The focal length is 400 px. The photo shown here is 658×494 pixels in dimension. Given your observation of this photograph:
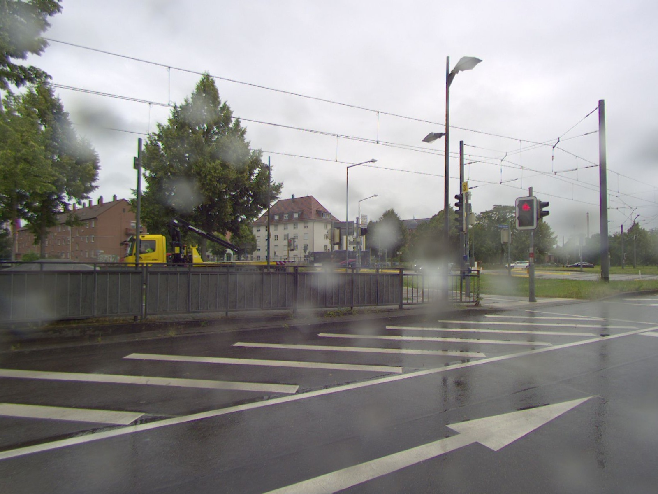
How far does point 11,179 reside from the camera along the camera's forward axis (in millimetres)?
15134

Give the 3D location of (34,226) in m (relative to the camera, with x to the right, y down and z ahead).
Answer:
(-18.58, -1.23, 25.66)

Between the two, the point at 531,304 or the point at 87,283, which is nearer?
the point at 87,283

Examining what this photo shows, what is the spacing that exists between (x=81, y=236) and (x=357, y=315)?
282 feet

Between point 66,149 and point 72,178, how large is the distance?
3.27 metres

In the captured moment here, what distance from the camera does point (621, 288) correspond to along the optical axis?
14066mm

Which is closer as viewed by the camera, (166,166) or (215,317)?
(215,317)

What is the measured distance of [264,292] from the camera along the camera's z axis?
804 cm

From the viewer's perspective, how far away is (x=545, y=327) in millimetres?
7772

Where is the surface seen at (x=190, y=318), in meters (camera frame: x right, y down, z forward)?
(-2.46, 1.21, 7.18)

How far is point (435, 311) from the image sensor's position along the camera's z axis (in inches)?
370

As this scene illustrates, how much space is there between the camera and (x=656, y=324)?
27.1ft

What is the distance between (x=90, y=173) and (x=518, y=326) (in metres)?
26.1

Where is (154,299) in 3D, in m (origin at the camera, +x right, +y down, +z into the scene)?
(-2.98, 0.86, 6.94)

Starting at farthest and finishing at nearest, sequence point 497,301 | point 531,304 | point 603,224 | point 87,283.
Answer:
point 603,224
point 497,301
point 531,304
point 87,283

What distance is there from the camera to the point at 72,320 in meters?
6.31

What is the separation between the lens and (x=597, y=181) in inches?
769

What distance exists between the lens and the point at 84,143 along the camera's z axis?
87.4 feet

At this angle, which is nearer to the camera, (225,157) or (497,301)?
(497,301)

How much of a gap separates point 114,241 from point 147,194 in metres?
56.5

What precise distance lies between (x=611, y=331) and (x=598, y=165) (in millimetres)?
15128

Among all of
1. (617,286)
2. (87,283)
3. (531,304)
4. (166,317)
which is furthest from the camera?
(617,286)

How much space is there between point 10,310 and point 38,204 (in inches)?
997
